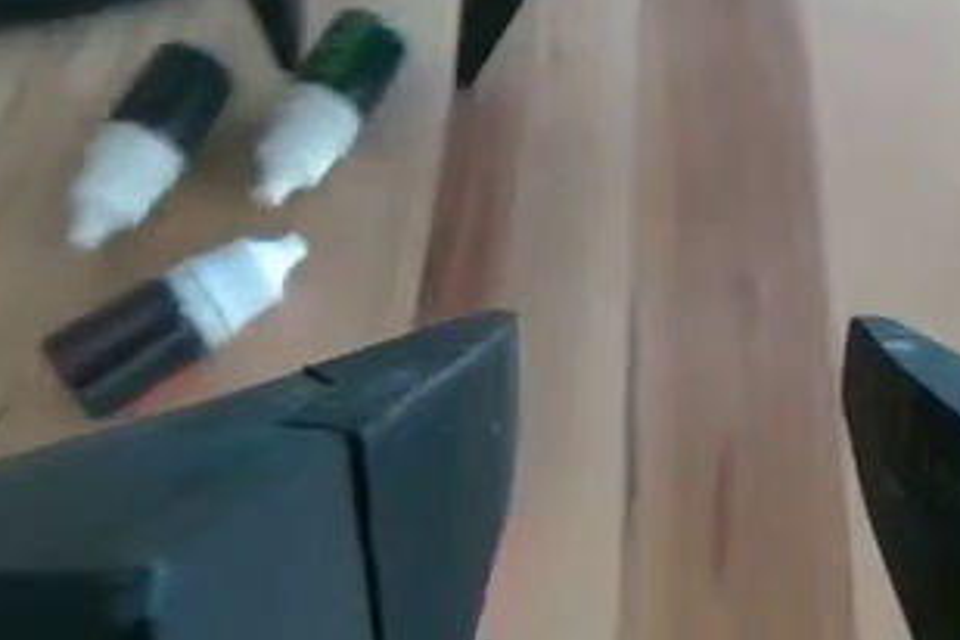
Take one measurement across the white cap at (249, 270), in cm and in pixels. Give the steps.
Actual size ≈ 2.7 cm
Edges: (188, 312), (302, 236)
Apparent size = √((302 − 188)² + (312 − 236)²) = 137 px
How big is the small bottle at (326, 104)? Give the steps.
Actual size ≈ 4.9 cm
Edges: (266, 202), (379, 20)
Apparent size = √((379 − 266)² + (202 − 20)²) = 214 px
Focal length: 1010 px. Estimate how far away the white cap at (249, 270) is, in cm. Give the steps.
Distance from the camera = focal length × actual size ÷ apparent size = 1010 × 2.7 ÷ 137 = 19.9 cm
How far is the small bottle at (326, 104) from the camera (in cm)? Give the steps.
Distance from the camera = focal length × actual size ÷ apparent size = 1010 × 4.9 ÷ 214 = 23.1 cm
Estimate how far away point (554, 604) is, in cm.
18.1
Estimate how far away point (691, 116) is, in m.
0.25
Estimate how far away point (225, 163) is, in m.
0.23
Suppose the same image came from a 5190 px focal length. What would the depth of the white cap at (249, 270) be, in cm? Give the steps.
Distance from the camera = focal length × actual size ÷ apparent size = 5190 × 2.7 ÷ 137 = 102.3 cm
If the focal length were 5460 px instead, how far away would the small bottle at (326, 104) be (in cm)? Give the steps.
Distance from the camera = focal length × actual size ÷ apparent size = 5460 × 4.9 ÷ 214 = 125.0 cm
